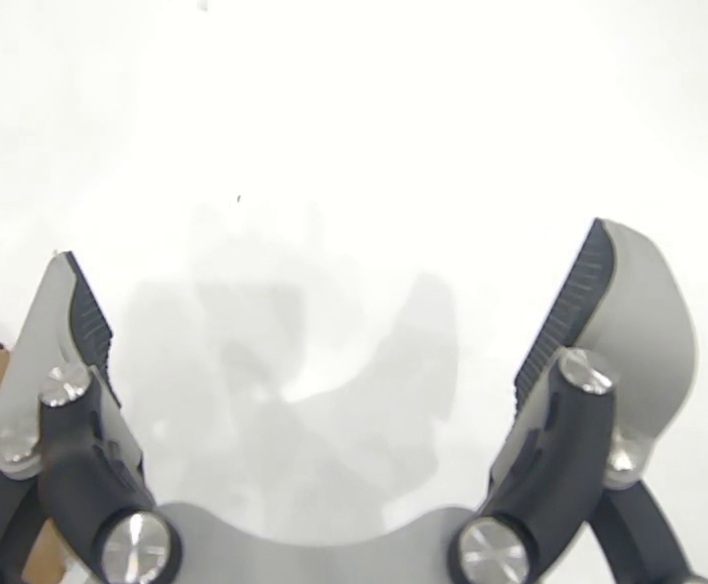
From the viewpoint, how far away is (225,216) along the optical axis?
7.87 inches

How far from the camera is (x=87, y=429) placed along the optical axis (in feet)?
0.238

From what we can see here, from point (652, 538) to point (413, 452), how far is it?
119 mm

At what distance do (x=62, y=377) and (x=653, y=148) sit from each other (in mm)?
271

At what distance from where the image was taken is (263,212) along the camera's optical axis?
8.00 inches

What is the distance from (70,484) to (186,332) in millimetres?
124

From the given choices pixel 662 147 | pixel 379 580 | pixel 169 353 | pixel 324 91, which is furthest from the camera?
pixel 662 147

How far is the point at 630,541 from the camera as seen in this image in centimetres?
8.0

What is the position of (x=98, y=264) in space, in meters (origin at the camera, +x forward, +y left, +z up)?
(0.187, 0.102, 0.011)

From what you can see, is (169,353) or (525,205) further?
(525,205)

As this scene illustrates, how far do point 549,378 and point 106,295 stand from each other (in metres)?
0.165

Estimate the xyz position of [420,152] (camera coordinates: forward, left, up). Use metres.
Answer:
(0.221, -0.033, 0.066)

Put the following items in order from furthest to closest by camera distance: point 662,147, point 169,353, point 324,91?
point 662,147 → point 324,91 → point 169,353

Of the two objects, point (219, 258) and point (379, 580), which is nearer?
point (379, 580)

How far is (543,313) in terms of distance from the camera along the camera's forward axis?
21.5 centimetres

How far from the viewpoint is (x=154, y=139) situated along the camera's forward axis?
20.0cm

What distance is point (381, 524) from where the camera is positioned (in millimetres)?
188

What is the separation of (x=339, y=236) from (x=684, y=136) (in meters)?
0.185

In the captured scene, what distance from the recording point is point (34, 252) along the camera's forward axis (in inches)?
7.18

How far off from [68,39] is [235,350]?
6.63 inches

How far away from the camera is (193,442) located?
7.14 inches

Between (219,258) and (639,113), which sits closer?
(219,258)

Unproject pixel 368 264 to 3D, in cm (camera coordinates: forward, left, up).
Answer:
(20.7, -0.8, 1.3)
